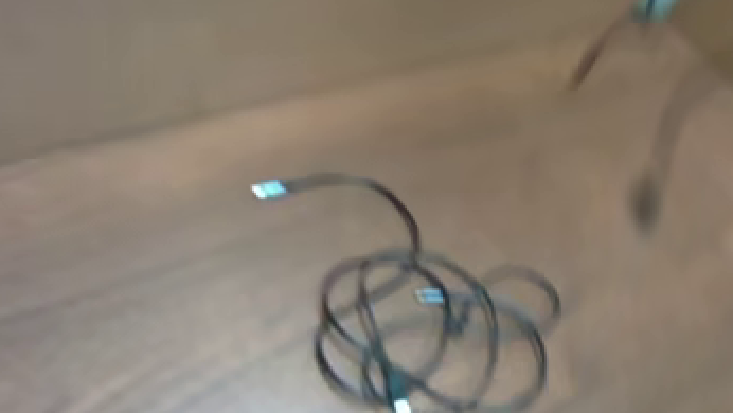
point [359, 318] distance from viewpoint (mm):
654
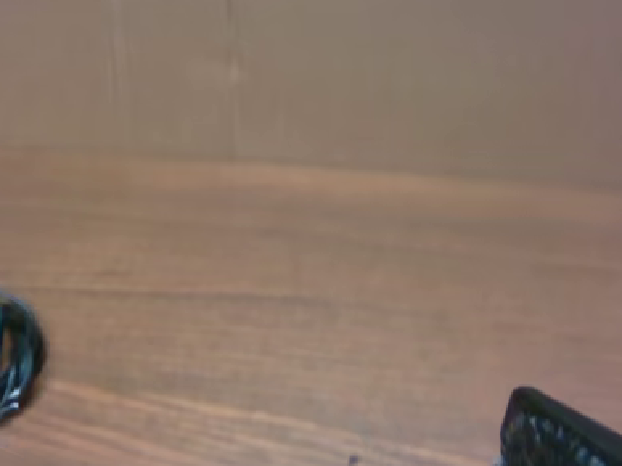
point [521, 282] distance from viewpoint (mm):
449
